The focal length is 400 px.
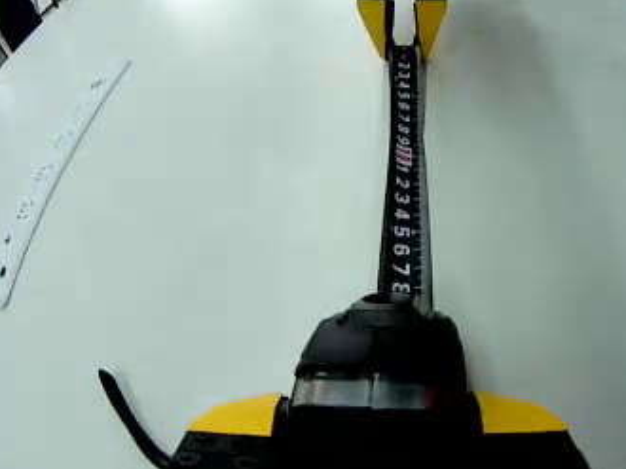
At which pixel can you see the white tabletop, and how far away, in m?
(183,135), 0.282 m

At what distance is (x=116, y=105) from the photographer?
1.127 feet

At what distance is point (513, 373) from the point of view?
14.3 cm

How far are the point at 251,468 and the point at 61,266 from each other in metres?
0.241

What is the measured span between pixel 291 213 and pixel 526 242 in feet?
0.400

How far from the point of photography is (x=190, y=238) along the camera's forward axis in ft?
0.743

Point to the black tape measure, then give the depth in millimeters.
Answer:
(380,369), 85 millimeters

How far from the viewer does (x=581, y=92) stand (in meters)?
0.211

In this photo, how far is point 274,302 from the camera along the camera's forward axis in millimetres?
191

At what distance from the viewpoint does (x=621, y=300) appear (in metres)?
0.141

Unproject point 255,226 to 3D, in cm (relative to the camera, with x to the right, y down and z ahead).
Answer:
(-3.2, -0.4, 21.8)

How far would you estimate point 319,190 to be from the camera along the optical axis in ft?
0.720

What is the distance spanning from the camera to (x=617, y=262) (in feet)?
0.494

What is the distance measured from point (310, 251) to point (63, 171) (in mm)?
262

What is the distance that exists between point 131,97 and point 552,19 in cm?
38.9

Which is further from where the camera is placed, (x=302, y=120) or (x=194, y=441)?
(x=302, y=120)

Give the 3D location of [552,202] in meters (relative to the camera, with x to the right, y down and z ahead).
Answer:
(0.121, -0.016, 0.178)

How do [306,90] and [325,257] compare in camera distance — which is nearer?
[325,257]

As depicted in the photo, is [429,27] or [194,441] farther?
[429,27]
